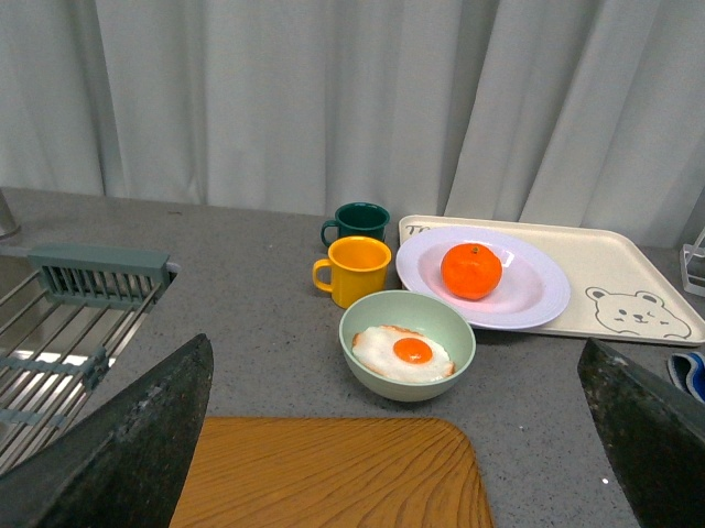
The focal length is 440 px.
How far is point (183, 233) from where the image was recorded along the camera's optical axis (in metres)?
0.694

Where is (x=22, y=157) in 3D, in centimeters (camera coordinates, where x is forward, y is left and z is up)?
(76.4, 57.8, 19.8)

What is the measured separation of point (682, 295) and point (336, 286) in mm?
499

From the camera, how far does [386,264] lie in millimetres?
521

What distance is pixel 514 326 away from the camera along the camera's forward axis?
51.0cm

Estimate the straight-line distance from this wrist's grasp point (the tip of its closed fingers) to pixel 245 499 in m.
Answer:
0.291

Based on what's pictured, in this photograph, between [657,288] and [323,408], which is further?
[657,288]

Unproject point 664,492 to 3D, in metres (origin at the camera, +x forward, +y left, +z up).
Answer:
(0.075, -0.054, -0.038)

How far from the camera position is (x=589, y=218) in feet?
2.375

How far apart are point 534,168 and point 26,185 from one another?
0.888 meters

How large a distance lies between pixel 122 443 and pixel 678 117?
0.771m

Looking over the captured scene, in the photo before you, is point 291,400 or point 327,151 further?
point 327,151

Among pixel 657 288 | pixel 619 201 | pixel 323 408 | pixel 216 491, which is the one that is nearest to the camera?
pixel 216 491

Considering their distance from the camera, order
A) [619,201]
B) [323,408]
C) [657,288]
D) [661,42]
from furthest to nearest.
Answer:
[619,201]
[657,288]
[661,42]
[323,408]

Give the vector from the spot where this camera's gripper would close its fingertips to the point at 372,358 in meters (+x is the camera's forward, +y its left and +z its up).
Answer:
(0.345, -0.011, -0.070)

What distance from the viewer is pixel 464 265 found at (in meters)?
0.554

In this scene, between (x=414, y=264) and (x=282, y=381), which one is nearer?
(x=282, y=381)

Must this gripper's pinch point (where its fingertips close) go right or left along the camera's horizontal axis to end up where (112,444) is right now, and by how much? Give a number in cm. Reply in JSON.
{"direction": "left", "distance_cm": 4.6}

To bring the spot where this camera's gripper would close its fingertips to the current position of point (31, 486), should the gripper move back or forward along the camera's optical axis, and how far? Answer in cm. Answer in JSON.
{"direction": "back", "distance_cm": 4.3}

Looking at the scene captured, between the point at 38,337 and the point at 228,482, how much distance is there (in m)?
0.417

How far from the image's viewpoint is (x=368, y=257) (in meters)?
0.559

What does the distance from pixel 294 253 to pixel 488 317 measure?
29.2cm

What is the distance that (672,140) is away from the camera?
2.062 ft

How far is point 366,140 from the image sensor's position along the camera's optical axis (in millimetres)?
682

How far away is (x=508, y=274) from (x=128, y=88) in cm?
63.1

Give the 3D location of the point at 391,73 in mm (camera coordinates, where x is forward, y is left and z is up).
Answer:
(622, -57, 281)

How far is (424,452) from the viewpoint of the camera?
374 millimetres
